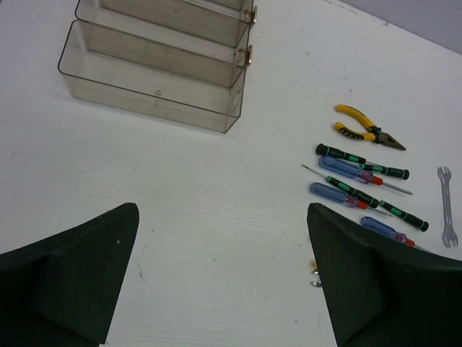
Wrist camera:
Question: How far does the hand have to reach forward to get level with the screwdriver @ (339, 166)? (in m) A rough figure will do. Reply in plain English.
Answer: The along-axis distance from the fingertips to the screwdriver @ (339, 166) works out to 0.22m.

Question: Which way is the screwdriver @ (339, 166), left or right of the gripper jaws? Reply in plain English.
Answer: Aligning the TCP with the screwdriver @ (339, 166) requires a shift to the right.

